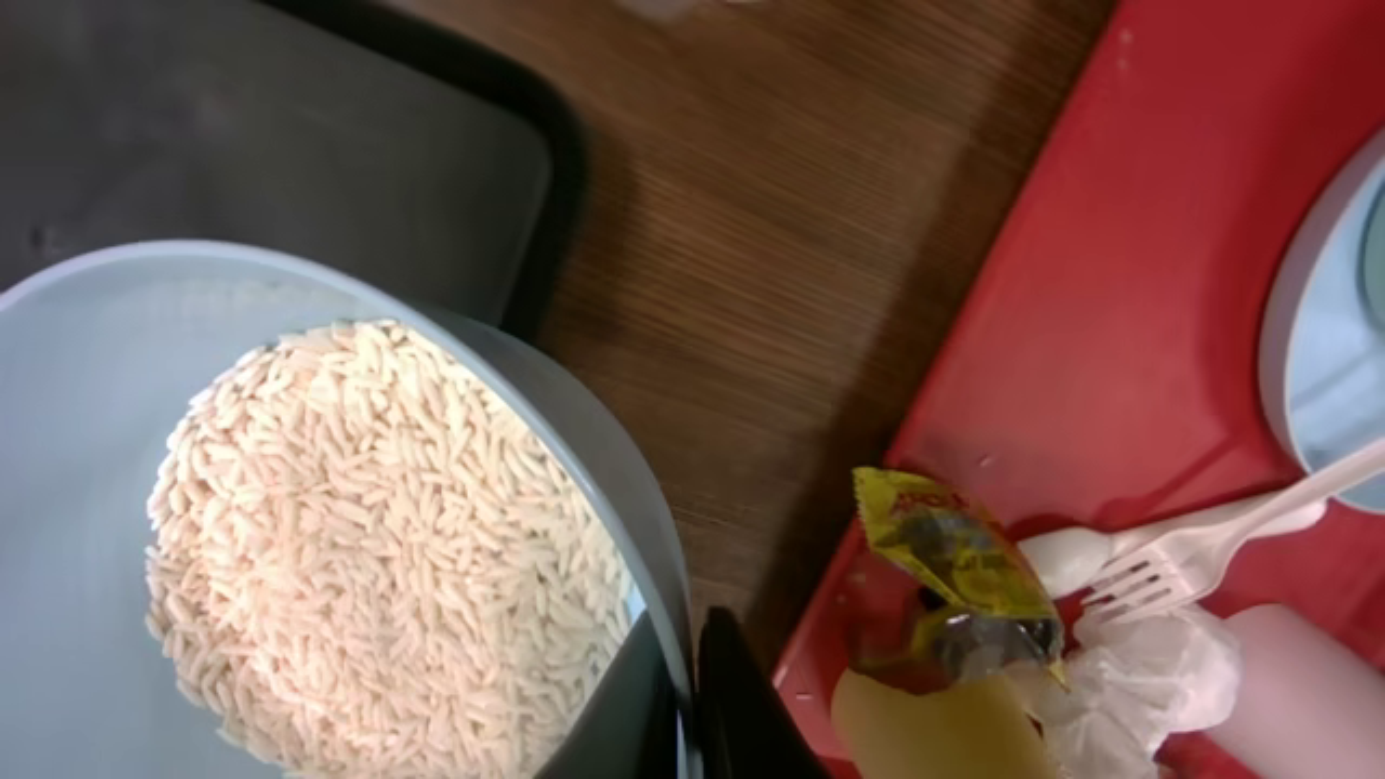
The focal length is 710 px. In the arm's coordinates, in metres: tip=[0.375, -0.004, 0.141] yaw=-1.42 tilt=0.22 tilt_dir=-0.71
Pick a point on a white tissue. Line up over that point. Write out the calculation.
White tissue: pixel (1152, 667)
Where the gripper would land: (615, 356)
Offset right in the picture ≈ 0.209 m
Offset up in the picture ≈ -0.128 m
Picture right, in the arm's axes = (cos(yaw), sin(yaw)) = (cos(-1.42), sin(-1.42)) = (0.150, -0.989)
Picture up, in the arm's axes = (-sin(yaw), cos(yaw)) = (0.989, 0.150)
Move = offset right * picture right + offset up * picture up = 0.209 * (0.150, -0.989) + (-0.128) * (0.989, 0.150) = (-0.095, -0.226) m
Target = tip + move = (0.375, -0.004) + (-0.095, -0.226) = (0.280, -0.230) m
Distance to move = sqrt((-0.095)^2 + (-0.226)^2) = 0.245 m
Lined up before the move (within 0.02 m)? 0.245 >= 0.02, so no
